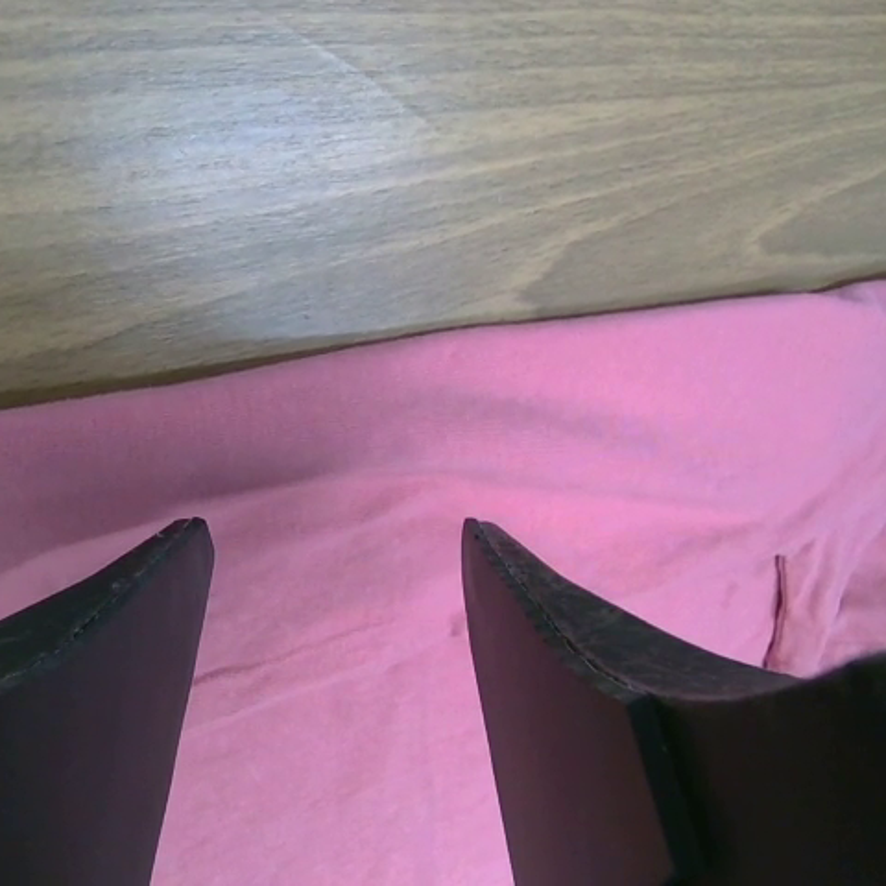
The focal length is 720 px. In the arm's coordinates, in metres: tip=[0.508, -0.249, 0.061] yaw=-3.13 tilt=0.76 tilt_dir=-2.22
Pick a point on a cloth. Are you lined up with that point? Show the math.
Cloth: at (730, 466)
Spot straight below the gripper: (270, 483)
Offset right in the picture ≈ 0.185 m
Offset up in the picture ≈ -0.027 m, after correcting for the viewing angle (in raw pixels, the point is above the landing spot)
Picture right, in the arm's axes = (cos(yaw), sin(yaw)) = (cos(-3.13), sin(-3.13)) = (-1.000, -0.012)
Picture up, in the arm's axes = (-sin(yaw), cos(yaw)) = (0.012, -1.000)
Move = offset right × picture right + offset up × picture up = 0.185 × (-1.000, -0.012) + (-0.027) × (0.012, -1.000) = (-0.185, 0.025) m
Target = tip + move = (0.508, -0.249) + (-0.185, 0.025) = (0.323, -0.224) m
Length of the move = √((-0.185)² + 0.025²) = 0.187 m
Lined up (within 0.02 m)? 0.187 ≥ 0.02, so no
